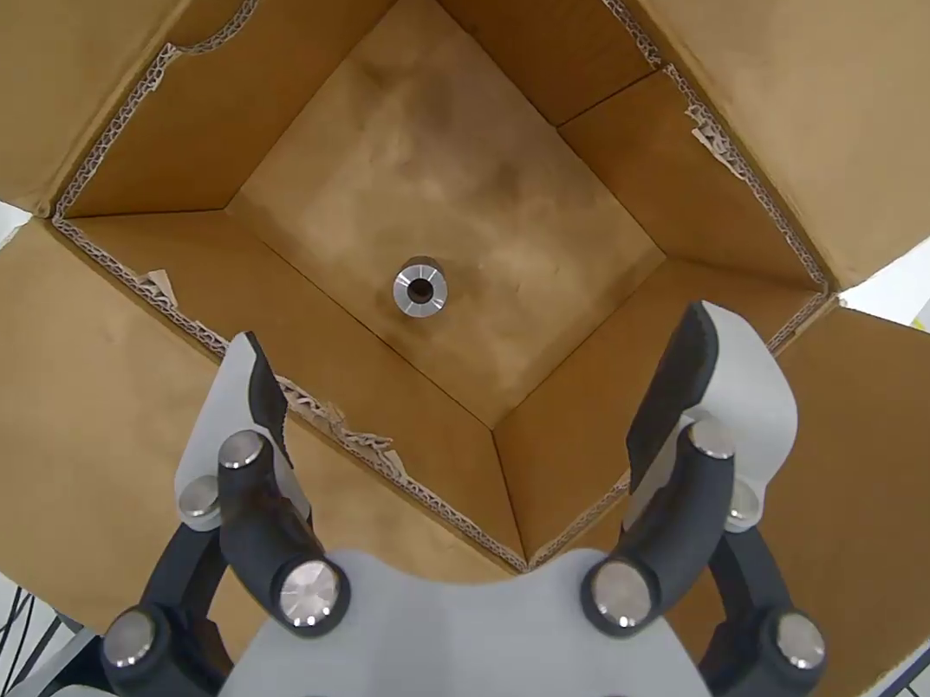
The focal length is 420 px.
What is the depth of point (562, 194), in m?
0.338
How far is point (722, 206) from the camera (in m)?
0.230
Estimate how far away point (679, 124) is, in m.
0.201
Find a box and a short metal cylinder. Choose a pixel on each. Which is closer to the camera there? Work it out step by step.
Box: pixel (608, 78), depth ≈ 21.3 cm
Short metal cylinder: pixel (419, 284), depth ≈ 30.1 cm
Depths: 21.3 < 30.1
Closer: box
